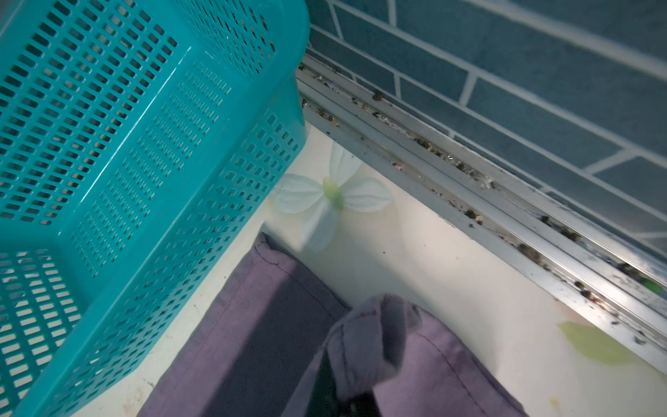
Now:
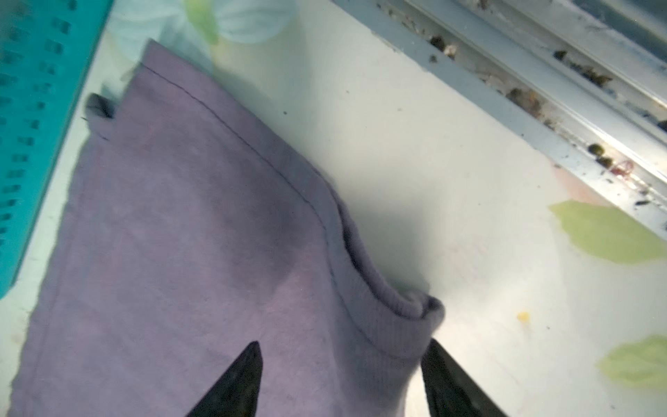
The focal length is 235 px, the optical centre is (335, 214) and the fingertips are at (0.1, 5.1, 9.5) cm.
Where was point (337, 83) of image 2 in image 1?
[417, 239]
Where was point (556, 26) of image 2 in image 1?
[539, 204]
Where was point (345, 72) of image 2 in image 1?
[421, 233]
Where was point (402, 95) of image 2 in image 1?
[456, 249]
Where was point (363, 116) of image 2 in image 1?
[434, 259]
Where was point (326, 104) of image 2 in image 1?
[411, 250]
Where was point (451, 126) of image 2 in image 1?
[488, 269]
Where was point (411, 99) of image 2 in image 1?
[462, 252]
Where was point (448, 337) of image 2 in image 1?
out of view
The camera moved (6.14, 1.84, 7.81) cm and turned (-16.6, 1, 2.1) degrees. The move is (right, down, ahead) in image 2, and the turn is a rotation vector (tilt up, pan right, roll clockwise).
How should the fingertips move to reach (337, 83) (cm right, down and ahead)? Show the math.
Match in image 1: (417, 239)
Lens distortion: small, but non-square pixels can throw off triangulation
Depth ≈ 10.9 cm
Right of the camera ≈ 0.1 cm
Down from the camera ≈ -5.7 cm
Offset = (right, down, depth) − fingertips = (0.1, -5.7, 10.9) − (0.1, 5.1, 9.5) = (0.0, -10.8, 1.4) cm
Would closing now pinch that exact spot? no
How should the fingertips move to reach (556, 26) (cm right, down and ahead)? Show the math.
Match in image 1: (539, 204)
Lens distortion: small, but non-square pixels can throw off triangulation
Depth ≈ 12.6 cm
Right of the camera ≈ 11.9 cm
Down from the camera ≈ -9.5 cm
Offset = (right, down, depth) − fingertips = (11.9, -9.5, 12.6) − (0.1, 5.1, 9.5) = (11.8, -14.6, 3.1) cm
Would closing now pinch that exact spot? no
